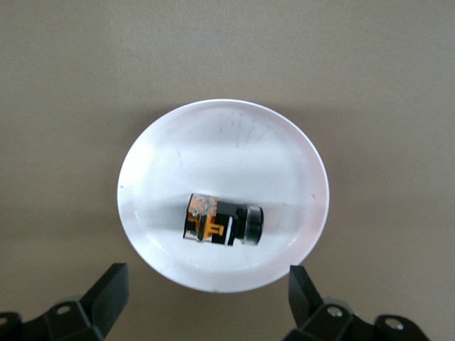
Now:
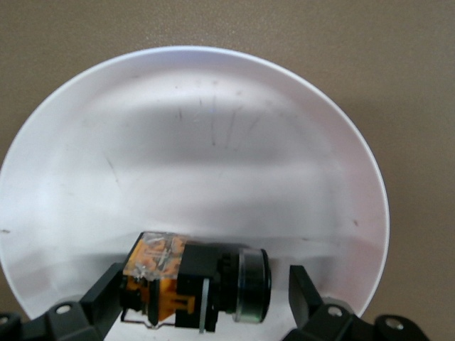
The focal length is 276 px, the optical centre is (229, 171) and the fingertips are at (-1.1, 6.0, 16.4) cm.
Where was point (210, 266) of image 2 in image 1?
[232, 211]
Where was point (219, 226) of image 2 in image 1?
[235, 193]
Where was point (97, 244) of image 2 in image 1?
[164, 198]
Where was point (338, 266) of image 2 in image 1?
[302, 220]
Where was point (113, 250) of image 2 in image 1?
[173, 202]
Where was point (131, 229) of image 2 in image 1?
[185, 191]
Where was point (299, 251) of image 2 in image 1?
[280, 211]
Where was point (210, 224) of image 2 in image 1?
[230, 191]
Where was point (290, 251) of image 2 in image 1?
[275, 210]
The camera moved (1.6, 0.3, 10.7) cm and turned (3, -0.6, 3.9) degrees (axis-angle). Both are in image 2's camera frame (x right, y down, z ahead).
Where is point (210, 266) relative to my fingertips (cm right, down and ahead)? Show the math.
In image 1: (232, 211)
Lens distortion: small
Corrected for the turn = (232, 211) rotated by (-3, 0.6, -3.9) degrees = (238, 225)
Parallax in y = 225 - 266 = -41 px
Pixels from centre = 225 - 171 = 54 px
Depth = (focal length * move down - pixels from centre * move ahead) / parallax = (276 * 0.3 - 54 * 10.7) / (-41) = (82.8 - 577.8) / (-41) = -495 / (-41) = 12.1 cm
Right of the camera = (x - centre x) * depth / focal length = (210 - 229) * 12.1 / 276 = -0.8 cm
Down from the camera = (y - centre y) * depth / focal length = (266 - 171) * 12.1 / 276 = 4.2 cm
From the fingertips = (right, down, depth) - fingertips = (-0.8, 4.2, 12.1) - (-1.1, 6.0, 16.4) = (0.3, -1.8, -4.3) cm
Between the fingers? no
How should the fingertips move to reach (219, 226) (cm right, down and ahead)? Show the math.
In image 1: (235, 193)
Lens distortion: small
Corrected for the turn = (235, 193) rotated by (-3, 0.6, -3.9) degrees = (240, 207)
Parallax in x = 240 - 219 = 21 px
Pixels from centre = 240 - 229 = 11 px
Depth = (focal length * move right - pixels from centre * move ahead) / parallax = (276 * 1.6 - 11 * 10.7) / 21 = (441.6 - 117.7) / 21 = 323.9 / 21 = 15.4 cm
Right of the camera = (x - centre x) * depth / focal length = (219 - 229) * 15.4 / 276 = -0.6 cm
Down from the camera = (y - centre y) * depth / focal length = (226 - 171) * 15.4 / 276 = 3.1 cm
From the fingertips = (right, down, depth) - fingertips = (-0.6, 3.1, 15.4) - (-1.1, 6.0, 16.4) = (0.5, -2.9, -1.0) cm
Between the fingers? no
